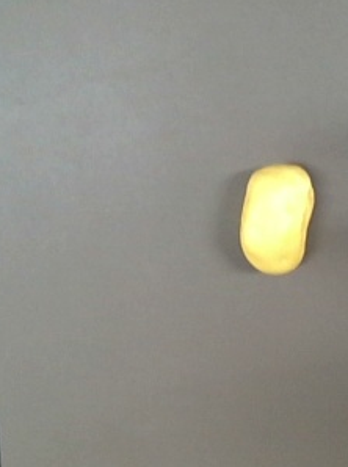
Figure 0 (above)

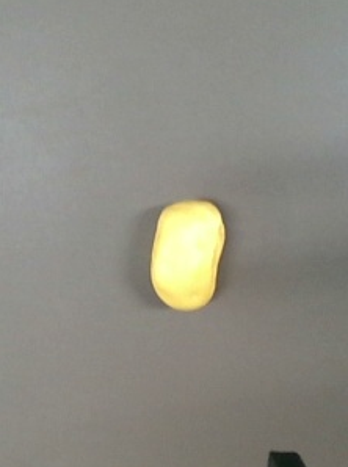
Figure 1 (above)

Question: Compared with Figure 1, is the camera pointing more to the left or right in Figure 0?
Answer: Left

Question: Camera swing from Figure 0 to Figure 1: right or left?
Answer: Right

